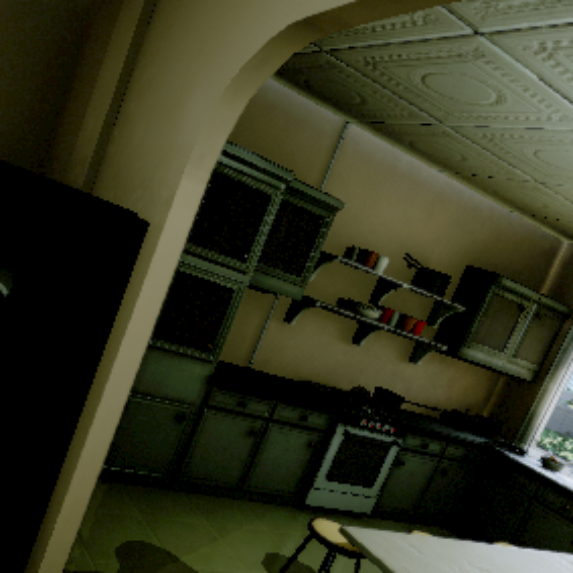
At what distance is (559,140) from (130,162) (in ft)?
7.75

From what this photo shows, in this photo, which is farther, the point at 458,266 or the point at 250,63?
the point at 458,266

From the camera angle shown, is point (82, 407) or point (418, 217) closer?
point (82, 407)

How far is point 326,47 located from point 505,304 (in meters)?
3.60

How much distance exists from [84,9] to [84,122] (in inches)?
39.5

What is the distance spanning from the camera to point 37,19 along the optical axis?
11.7 ft

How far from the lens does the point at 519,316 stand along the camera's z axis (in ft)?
20.4

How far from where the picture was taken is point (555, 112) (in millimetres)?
3425

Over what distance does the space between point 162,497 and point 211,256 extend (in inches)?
63.5

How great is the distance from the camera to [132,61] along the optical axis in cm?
290

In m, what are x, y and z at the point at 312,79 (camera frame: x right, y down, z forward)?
(0.12, -1.25, 4.21)

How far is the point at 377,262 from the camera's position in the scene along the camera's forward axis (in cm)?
514

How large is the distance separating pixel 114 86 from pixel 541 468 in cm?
481

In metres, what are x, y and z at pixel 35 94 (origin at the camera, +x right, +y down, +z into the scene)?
(-1.46, -1.10, 3.65)

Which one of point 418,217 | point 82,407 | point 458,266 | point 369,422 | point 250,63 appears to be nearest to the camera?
point 250,63

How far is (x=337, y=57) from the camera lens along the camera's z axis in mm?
3660

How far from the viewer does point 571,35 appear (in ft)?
8.58

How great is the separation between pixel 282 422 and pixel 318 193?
161 centimetres

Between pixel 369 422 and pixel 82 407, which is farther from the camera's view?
pixel 369 422

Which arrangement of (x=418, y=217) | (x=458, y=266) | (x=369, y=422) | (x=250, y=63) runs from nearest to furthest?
1. (x=250, y=63)
2. (x=369, y=422)
3. (x=418, y=217)
4. (x=458, y=266)

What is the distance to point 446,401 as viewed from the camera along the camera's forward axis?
252 inches

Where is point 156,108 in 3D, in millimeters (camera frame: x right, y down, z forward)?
(-529, -695, 2579)

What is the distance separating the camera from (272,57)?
211cm
